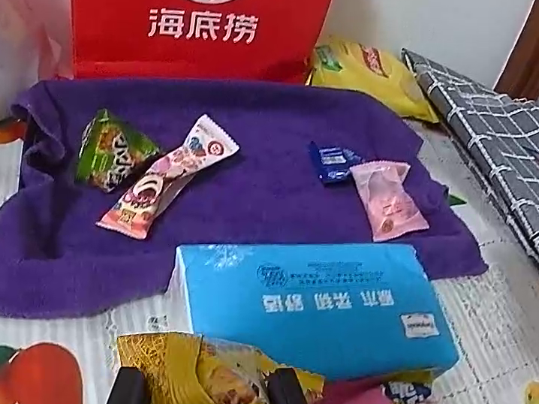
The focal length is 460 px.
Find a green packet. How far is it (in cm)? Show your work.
Position in the image: (112, 152)
Opposite edges: (93, 186), (132, 126)
Span in pixels = √((132 - 93)² + (186 - 126)²) = 72 px
True span ≈ 5.2 cm
Depth = focal length × true span / span in pixels = 460 × 5.2 / 72 = 33.2 cm
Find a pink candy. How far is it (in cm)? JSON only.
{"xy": [386, 201], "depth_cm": 35.1}
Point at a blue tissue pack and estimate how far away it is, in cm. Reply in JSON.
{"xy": [319, 306], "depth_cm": 23.4}
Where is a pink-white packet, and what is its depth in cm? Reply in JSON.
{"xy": [165, 182], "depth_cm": 32.2}
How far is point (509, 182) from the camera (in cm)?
39.2
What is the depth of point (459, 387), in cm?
28.5
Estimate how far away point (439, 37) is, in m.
0.55
